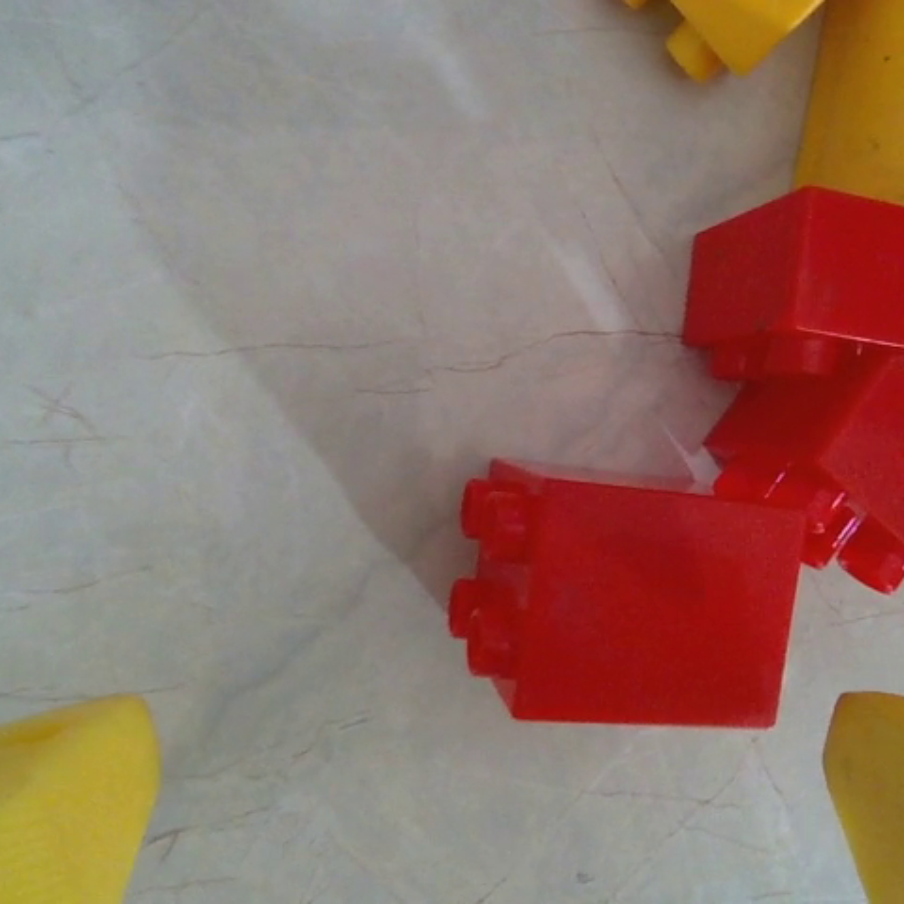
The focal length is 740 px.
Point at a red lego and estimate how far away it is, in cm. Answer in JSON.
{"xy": [628, 601], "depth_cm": 9.5}
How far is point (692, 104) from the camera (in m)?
0.125
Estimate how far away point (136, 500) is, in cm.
11.2
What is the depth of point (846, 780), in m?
0.089
